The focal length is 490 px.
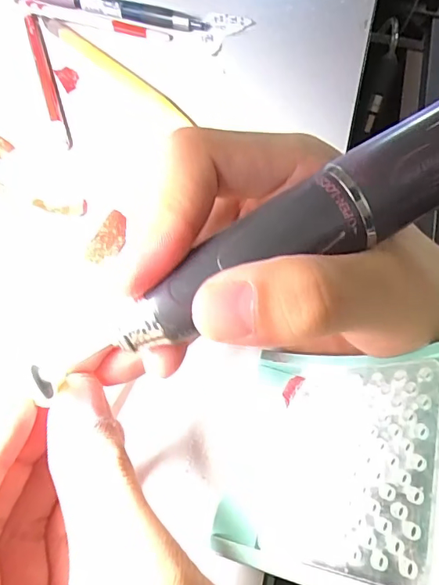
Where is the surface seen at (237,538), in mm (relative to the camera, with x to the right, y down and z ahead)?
(6, 84, 169)

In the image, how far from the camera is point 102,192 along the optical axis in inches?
10.02

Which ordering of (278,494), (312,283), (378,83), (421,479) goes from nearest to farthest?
1. (312,283)
2. (421,479)
3. (278,494)
4. (378,83)

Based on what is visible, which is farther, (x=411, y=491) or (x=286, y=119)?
(x=286, y=119)

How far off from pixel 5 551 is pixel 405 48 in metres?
0.553

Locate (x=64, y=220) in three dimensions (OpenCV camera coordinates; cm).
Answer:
(-7.8, -3.6, 24.7)

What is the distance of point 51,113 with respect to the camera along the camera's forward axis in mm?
276

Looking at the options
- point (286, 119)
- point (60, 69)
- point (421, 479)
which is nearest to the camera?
point (421, 479)

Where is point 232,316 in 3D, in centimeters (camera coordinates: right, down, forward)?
(0.3, 0.6, 12.2)

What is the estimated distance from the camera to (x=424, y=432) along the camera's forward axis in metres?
0.141

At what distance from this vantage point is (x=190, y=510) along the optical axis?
18.3 cm

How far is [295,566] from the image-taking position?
0.496 ft

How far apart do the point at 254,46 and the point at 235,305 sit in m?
0.270

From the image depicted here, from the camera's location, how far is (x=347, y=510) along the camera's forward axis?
5.88 inches

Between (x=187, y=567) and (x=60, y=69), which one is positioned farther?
(x=60, y=69)

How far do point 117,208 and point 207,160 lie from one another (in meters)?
0.125

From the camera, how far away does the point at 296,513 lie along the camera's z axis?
0.163 m

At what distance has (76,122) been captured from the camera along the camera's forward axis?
0.282m

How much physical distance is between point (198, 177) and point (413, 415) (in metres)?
0.095

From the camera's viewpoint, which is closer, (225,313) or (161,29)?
(225,313)

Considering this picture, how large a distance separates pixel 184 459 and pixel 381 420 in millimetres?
79

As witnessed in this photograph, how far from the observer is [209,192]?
135 mm
